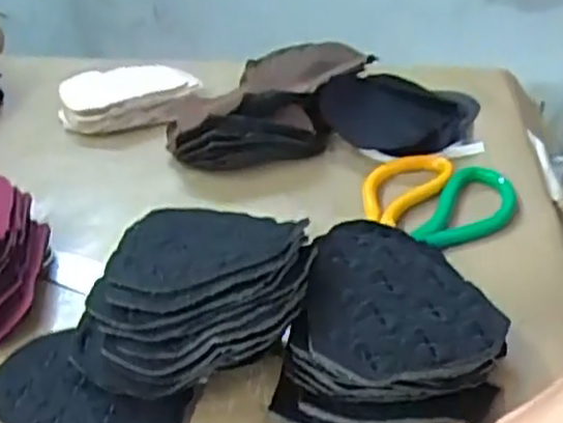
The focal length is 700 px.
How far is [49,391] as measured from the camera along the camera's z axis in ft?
1.127

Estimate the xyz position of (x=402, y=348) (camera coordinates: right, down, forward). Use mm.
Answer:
(55, 62, 318)

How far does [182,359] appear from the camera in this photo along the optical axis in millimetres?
310

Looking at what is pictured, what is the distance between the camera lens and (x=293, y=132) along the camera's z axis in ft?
1.703

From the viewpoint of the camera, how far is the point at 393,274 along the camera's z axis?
1.191ft

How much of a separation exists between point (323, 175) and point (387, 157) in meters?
0.050

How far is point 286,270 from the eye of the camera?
0.324m

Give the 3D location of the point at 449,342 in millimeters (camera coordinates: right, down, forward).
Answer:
(77, 60, 322)

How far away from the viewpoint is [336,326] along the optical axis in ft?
1.072

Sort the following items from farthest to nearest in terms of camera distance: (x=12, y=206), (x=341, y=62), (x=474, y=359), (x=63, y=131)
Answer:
(x=341, y=62), (x=63, y=131), (x=12, y=206), (x=474, y=359)

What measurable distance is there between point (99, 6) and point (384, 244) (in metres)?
1.107

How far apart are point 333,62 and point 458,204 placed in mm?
208

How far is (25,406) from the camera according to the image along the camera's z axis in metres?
0.336

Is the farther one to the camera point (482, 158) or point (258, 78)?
point (258, 78)

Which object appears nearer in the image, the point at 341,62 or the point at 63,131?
the point at 63,131

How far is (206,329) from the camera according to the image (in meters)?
0.310

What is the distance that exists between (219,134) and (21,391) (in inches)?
8.98

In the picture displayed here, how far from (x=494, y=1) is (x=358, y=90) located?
1.135 metres

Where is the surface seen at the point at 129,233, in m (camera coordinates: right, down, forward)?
(-0.080, 0.012, 0.370)

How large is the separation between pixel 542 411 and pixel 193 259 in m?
0.163

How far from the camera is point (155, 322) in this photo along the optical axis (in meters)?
0.312

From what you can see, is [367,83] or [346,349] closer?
[346,349]

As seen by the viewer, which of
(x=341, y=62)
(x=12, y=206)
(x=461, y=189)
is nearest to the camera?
(x=12, y=206)
